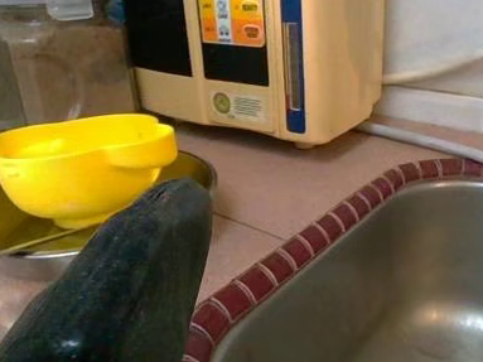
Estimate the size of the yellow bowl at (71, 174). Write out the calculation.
Physical size ≈ 10.2 cm
Opposite edges: (0, 184), (174, 160)
Size in the image = √((174 − 0)² + (184 − 160)²) = 176 px
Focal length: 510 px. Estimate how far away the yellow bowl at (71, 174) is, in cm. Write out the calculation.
Depth = focal length × physical size ÷ size in the image = 510 × 10.2 ÷ 176 = 29.6 cm
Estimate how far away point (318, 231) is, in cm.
33.2
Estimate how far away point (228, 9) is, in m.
0.402
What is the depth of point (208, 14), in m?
0.414
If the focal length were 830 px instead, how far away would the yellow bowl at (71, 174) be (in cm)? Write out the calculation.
Depth = focal length × physical size ÷ size in the image = 830 × 10.2 ÷ 176 = 48.1 cm
